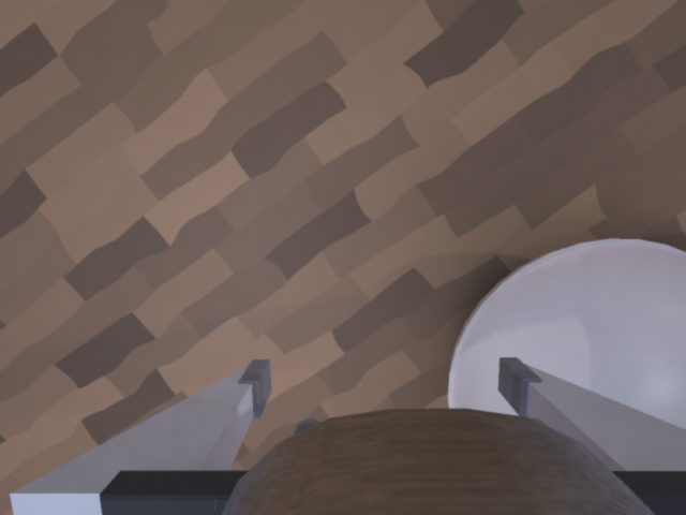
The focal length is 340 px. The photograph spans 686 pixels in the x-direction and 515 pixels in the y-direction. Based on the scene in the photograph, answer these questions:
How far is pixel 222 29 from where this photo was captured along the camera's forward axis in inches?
8.52

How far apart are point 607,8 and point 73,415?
18.53 inches

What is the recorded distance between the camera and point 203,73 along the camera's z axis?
221 mm

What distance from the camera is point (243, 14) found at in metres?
0.21

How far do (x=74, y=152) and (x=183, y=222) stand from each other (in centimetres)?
8.7

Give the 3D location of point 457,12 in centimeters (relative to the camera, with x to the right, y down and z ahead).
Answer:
(7.2, -15.4, 21.1)

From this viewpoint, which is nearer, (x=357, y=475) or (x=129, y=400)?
(x=357, y=475)

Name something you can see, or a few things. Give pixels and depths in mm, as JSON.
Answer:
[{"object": "bowl", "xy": [584, 327], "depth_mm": 237}]

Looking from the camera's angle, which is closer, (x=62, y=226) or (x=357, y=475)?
(x=357, y=475)

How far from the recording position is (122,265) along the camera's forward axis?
0.796 ft

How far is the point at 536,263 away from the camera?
7.42 inches

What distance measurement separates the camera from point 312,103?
0.22 m

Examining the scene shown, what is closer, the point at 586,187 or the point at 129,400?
the point at 586,187

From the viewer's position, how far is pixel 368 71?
0.22 metres

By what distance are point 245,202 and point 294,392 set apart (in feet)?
0.48

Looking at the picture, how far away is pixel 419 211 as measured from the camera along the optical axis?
23.1 cm

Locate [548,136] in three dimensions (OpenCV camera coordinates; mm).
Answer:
(135, -80, 222)

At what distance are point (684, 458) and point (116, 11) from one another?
0.33 metres
